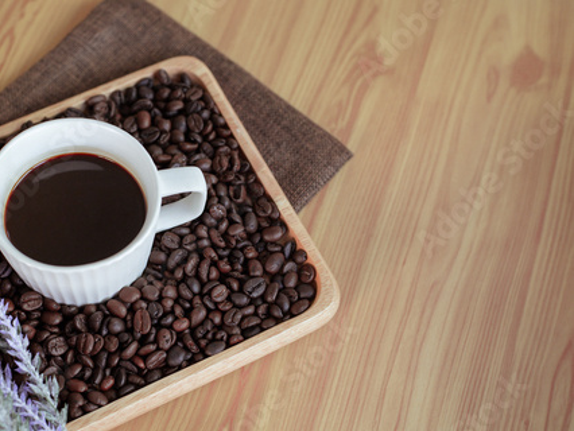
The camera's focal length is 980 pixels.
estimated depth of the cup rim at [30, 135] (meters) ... 0.489
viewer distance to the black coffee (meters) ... 0.496
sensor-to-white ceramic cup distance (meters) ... 0.503
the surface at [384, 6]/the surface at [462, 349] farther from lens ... surface at [384, 6]
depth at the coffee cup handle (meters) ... 0.506
